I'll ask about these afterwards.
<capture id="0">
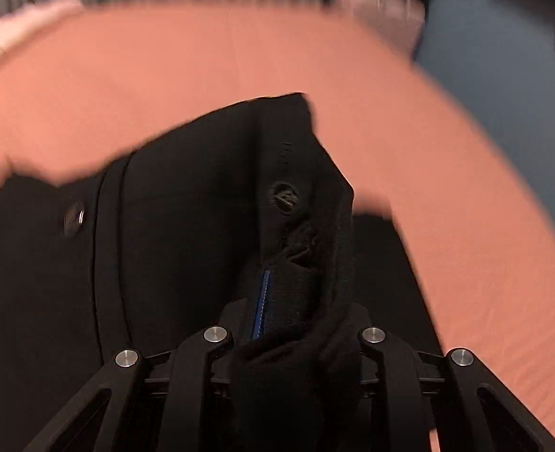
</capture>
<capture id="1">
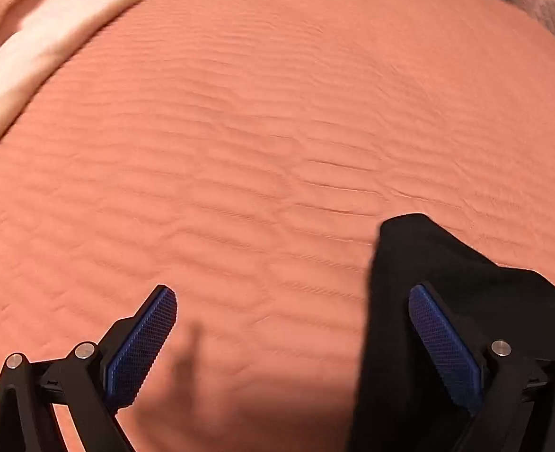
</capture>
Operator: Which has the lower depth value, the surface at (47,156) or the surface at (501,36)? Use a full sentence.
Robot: Comparing the surface at (47,156) and the surface at (501,36), the smaller distance from the camera belongs to the surface at (47,156).
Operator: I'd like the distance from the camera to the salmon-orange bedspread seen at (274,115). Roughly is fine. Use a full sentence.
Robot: The camera's distance to the salmon-orange bedspread seen at (274,115) comes out to 0.21 m.
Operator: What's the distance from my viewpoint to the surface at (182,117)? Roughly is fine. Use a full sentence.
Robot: From where the picture was taken, the surface at (182,117) is about 0.21 m away.
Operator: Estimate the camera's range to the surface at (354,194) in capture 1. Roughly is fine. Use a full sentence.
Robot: The surface at (354,194) in capture 1 sits 0.18 m from the camera.
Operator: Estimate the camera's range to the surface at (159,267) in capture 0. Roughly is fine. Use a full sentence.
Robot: From where the picture was taken, the surface at (159,267) in capture 0 is about 0.16 m away.
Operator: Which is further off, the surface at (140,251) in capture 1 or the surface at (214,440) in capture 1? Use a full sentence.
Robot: When the surface at (140,251) in capture 1 and the surface at (214,440) in capture 1 are compared by camera distance, the farther is the surface at (140,251) in capture 1.
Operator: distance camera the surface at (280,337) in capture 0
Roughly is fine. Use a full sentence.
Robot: The surface at (280,337) in capture 0 sits 0.08 m from the camera.
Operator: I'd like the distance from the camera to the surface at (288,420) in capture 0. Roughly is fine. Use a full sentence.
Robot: The z-distance from the camera to the surface at (288,420) in capture 0 is 0.06 m.
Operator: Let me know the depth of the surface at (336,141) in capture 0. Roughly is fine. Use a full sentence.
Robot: Seen from the camera, the surface at (336,141) in capture 0 lies at a depth of 0.35 m.
